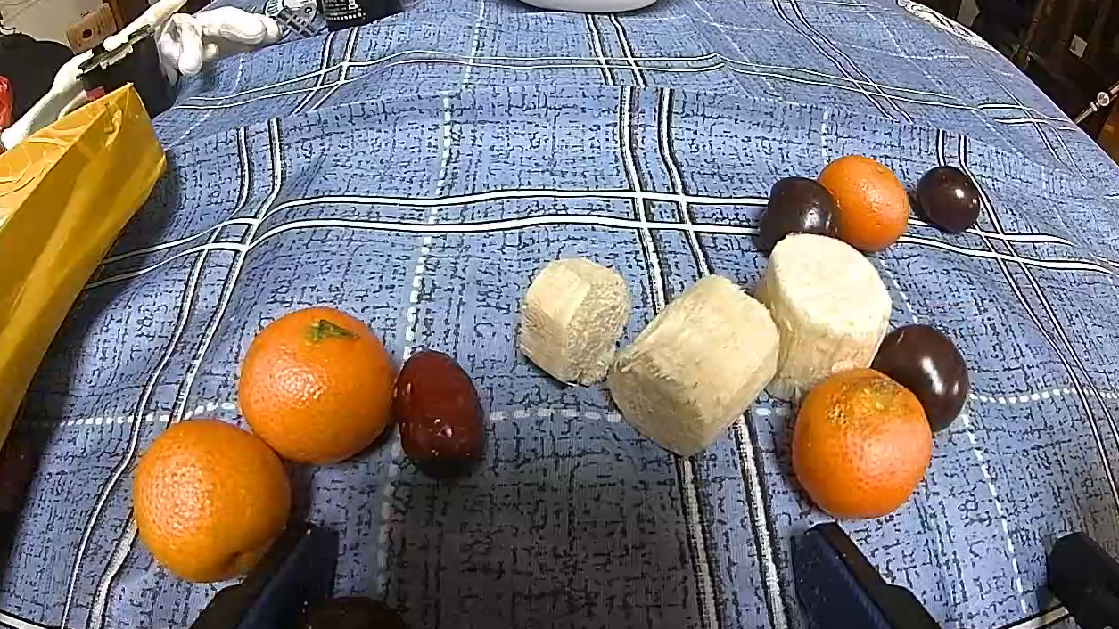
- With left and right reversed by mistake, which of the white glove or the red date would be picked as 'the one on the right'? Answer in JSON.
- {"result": "the white glove"}
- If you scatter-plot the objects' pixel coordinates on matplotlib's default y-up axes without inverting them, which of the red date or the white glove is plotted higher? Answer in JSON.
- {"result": "the red date"}
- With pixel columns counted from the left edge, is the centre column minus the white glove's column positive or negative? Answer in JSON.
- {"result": "positive"}
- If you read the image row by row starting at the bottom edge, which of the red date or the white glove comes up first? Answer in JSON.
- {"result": "the red date"}
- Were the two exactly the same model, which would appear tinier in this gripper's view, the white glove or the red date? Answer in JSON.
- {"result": "the white glove"}
